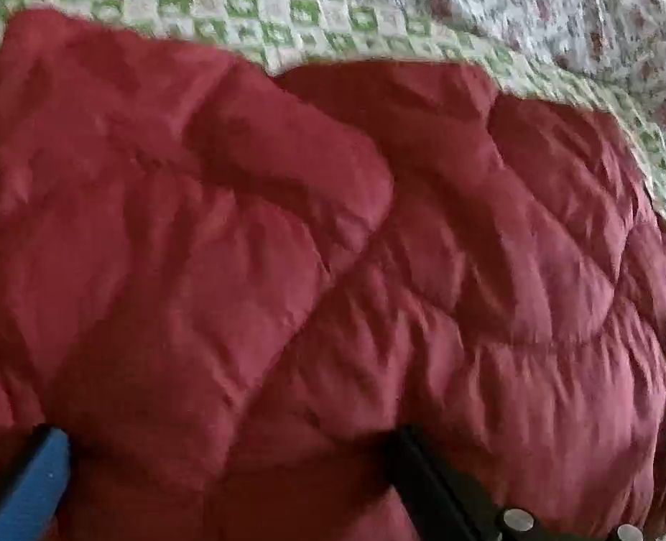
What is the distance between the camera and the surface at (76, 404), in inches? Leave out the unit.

3.9

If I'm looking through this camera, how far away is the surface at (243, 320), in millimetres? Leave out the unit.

119

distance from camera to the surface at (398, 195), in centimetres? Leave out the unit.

16.7

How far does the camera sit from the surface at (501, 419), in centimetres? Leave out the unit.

12.0

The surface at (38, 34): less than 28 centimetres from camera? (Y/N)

Y

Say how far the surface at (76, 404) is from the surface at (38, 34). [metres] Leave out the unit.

0.185

